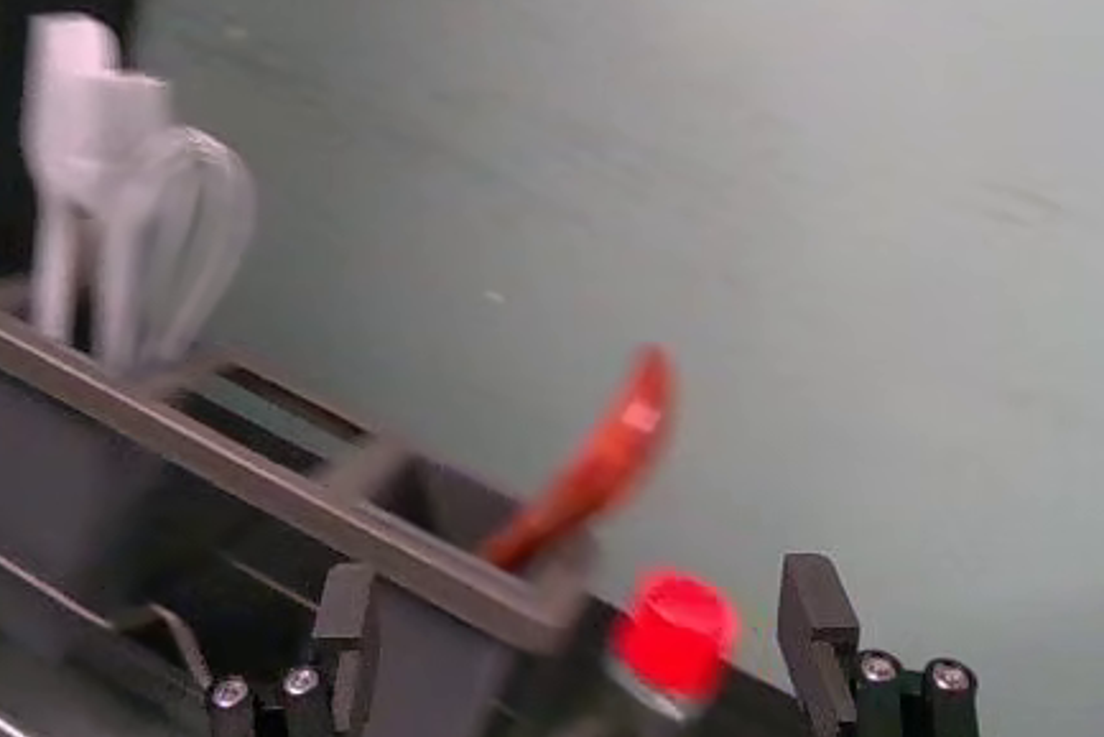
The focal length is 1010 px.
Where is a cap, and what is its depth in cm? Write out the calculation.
Pixel: (679, 633)
Edge pixels: (653, 687), (704, 584)
Size in pixels = √((704 - 653)² + (687 - 584)²) = 115 px
True size ≈ 3.3 cm
Depth = focal length · true size / size in pixels = 1010 · 3.3 / 115 = 29.0 cm
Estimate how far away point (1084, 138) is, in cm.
72.3
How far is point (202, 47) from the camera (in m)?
0.96
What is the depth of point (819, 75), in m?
0.78
